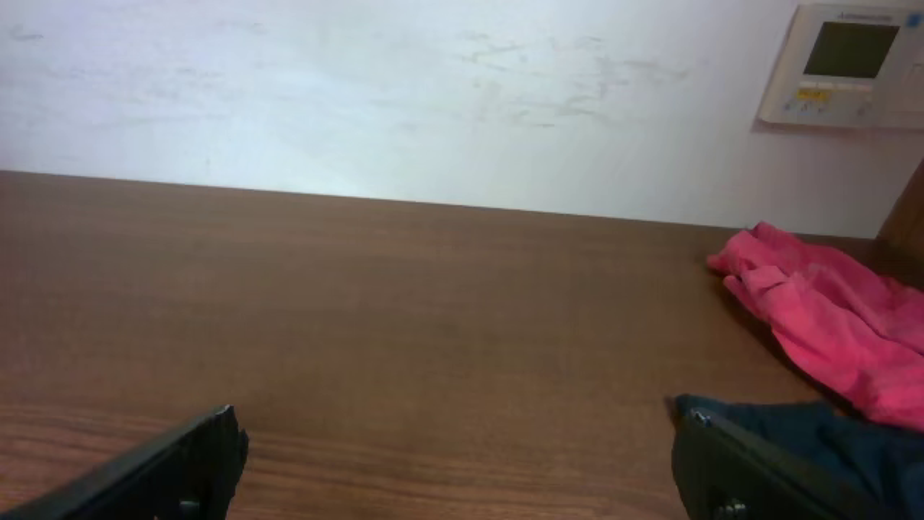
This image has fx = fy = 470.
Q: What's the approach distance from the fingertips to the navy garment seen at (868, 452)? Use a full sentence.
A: Depth-wise, along the approach, the navy garment seen at (868, 452) lies in front of the fingers by 0.142 m.
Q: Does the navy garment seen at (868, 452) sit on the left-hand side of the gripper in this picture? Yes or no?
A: No.
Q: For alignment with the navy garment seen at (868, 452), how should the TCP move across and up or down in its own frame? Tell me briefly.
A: It's 0.253 m right and 0.157 m down.
